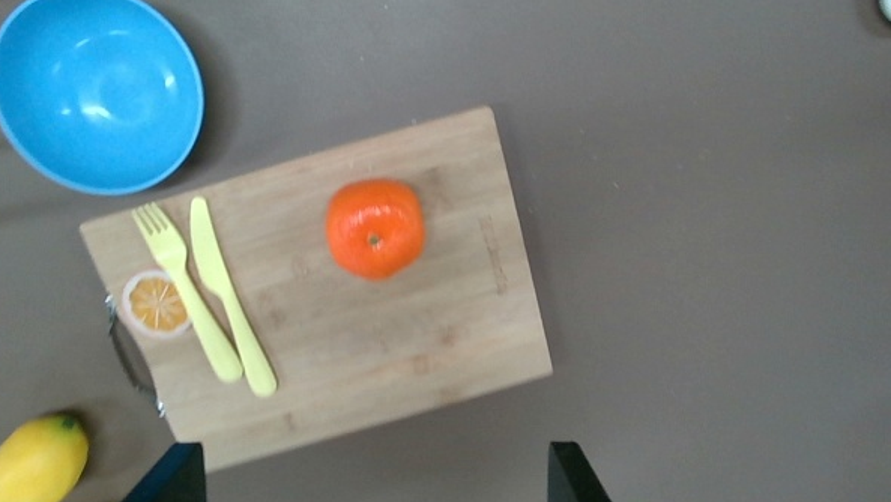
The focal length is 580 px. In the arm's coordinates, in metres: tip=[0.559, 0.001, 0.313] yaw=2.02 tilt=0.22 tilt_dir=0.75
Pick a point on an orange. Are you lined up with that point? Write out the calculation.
Orange: at (374, 217)
Spot straight below the gripper: (375, 221)
Error right in the image ≈ 0.000 m
Error up in the image ≈ 0.002 m
Image right, in the arm's axes = (cos(yaw), sin(yaw)) = (cos(2.02), sin(2.02)) = (-0.434, 0.901)
Image up, in the arm's axes = (-sin(yaw), cos(yaw)) = (-0.901, -0.434)
Move = error right × image right + error up × image up = 0.000 × (-0.434, 0.901) + 0.002 × (-0.901, -0.434) = (-0.002, -0.001) m
Goal = tip + move = (0.559, 0.001) + (-0.002, -0.001) = (0.557, 0.000) m
Length of the move = √((-0.002)² + (-0.001)²) = 0.002 m
Lined up (within 0.02 m)? 0.002 < 0.02, so yes
